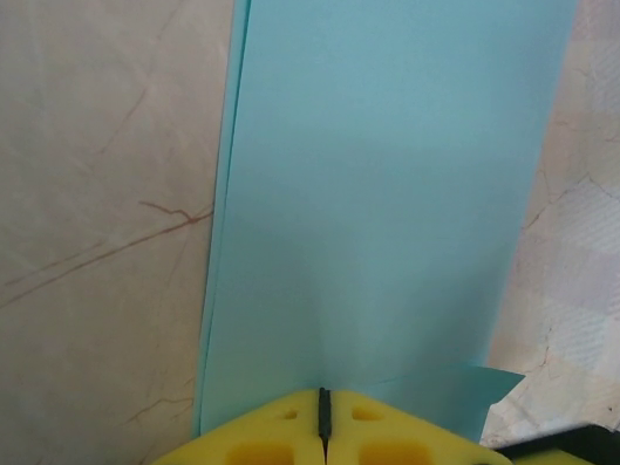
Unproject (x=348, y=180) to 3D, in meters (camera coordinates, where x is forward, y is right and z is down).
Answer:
(0.084, 0.007, -0.009)

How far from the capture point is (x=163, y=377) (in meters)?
0.067

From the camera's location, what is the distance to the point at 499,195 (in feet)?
0.409

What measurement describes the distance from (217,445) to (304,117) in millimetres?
52

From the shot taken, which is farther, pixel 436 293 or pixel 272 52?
pixel 436 293

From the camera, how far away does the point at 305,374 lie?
8.8 cm

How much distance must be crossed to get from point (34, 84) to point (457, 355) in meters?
0.119

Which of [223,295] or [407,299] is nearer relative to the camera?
[223,295]

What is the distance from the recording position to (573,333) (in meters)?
0.221

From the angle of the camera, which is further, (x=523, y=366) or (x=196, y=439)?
(x=523, y=366)

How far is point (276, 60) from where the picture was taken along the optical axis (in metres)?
0.068

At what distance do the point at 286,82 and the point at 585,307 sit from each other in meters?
0.219

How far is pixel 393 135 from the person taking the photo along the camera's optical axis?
8.9 cm

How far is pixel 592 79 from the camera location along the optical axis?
6.14 inches

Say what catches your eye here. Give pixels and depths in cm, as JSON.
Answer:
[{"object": "table", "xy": [70, 195], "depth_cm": 5.3}]

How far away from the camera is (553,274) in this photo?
0.178 meters

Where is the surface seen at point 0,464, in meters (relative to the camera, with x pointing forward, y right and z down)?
(0.055, -0.037, 0.028)
